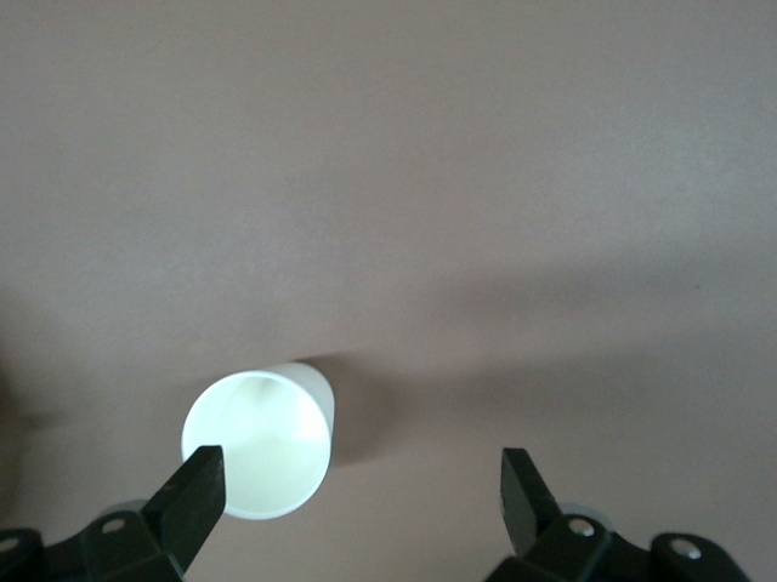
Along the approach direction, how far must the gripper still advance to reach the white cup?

about 0.155 m

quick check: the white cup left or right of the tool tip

left

